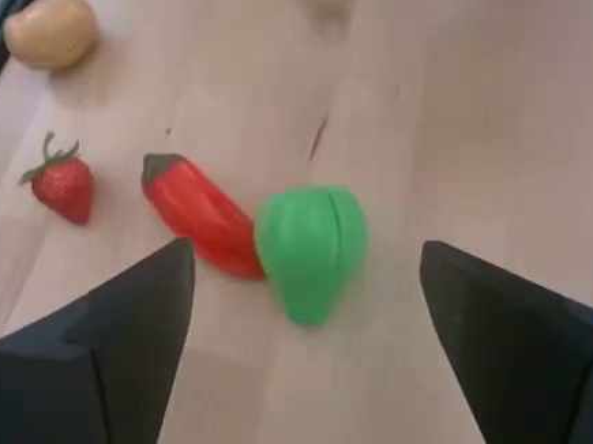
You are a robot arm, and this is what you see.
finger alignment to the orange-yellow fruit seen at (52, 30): 14 centimetres to the left, then 6 centimetres up
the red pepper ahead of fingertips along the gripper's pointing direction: 10 centimetres
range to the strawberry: 23 centimetres
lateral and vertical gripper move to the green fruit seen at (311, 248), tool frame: 1 centimetre to the right, then 3 centimetres down
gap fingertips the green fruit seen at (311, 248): 8 centimetres
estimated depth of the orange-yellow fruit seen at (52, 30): 27 centimetres
